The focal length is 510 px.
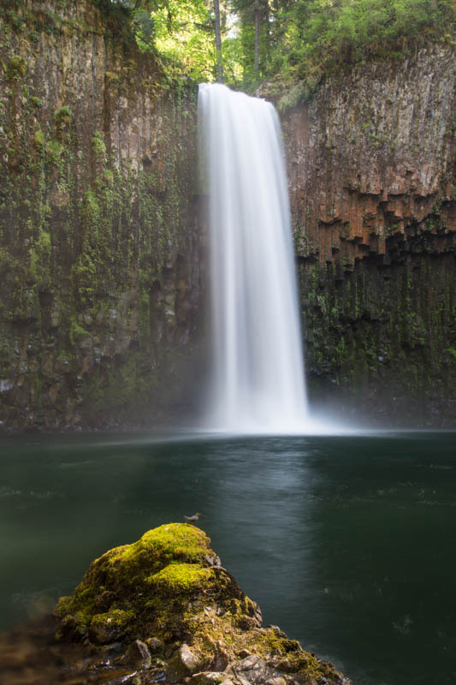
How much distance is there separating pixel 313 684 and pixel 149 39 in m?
27.0

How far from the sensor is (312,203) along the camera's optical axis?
72.0ft

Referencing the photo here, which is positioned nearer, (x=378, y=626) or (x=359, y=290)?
(x=378, y=626)

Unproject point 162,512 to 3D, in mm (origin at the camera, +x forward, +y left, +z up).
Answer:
(7359, 954, -2460)

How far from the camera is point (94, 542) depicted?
19.8 ft

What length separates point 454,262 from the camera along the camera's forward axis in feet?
72.8

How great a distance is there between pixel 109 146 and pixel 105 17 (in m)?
4.84

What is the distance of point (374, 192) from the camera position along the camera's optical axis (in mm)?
20969

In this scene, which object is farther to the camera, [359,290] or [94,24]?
[359,290]

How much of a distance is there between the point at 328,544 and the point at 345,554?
38 centimetres

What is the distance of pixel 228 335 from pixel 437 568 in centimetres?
1644

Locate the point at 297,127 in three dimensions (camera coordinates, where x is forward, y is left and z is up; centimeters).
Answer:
(2255, -308, 955)

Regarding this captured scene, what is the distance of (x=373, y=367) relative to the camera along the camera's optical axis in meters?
22.4

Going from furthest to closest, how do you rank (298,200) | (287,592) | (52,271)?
(298,200), (52,271), (287,592)

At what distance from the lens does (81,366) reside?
1827cm

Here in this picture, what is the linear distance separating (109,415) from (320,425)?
8.17 meters

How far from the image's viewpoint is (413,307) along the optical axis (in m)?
22.5

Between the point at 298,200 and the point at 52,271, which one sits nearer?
the point at 52,271

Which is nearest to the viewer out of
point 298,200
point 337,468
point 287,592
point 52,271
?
point 287,592

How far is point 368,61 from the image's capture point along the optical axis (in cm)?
2142

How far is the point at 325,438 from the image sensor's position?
15.5m

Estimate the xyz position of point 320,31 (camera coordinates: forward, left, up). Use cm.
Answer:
(2286, -416, 1399)

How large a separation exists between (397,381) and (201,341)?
878 cm
